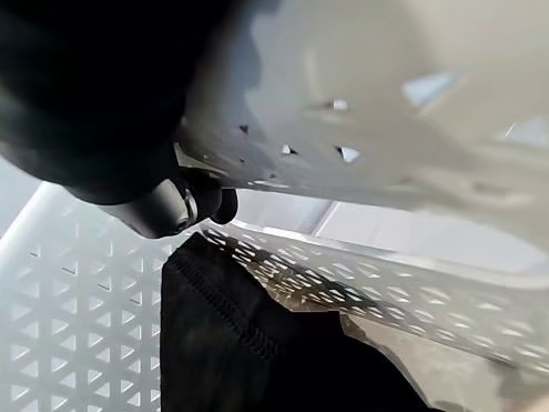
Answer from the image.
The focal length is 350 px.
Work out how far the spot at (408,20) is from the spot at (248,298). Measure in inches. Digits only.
4.1
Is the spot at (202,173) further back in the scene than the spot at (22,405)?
Nope.
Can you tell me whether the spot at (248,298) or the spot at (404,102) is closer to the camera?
spot at (404,102)
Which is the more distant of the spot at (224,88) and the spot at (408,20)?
spot at (224,88)
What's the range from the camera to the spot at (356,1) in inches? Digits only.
1.5
